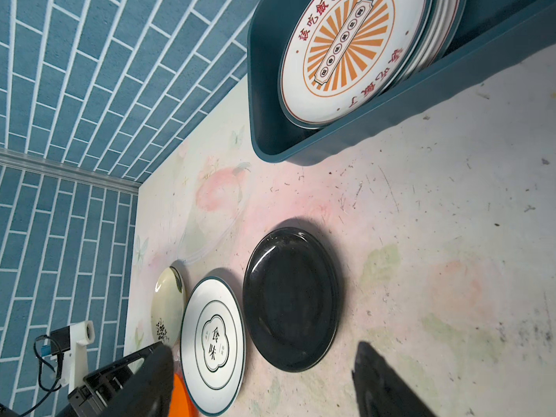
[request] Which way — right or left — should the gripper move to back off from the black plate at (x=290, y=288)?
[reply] Left.
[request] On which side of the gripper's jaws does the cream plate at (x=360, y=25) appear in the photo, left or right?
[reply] Right.
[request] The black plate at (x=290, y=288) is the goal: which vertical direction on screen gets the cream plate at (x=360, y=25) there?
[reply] Down.
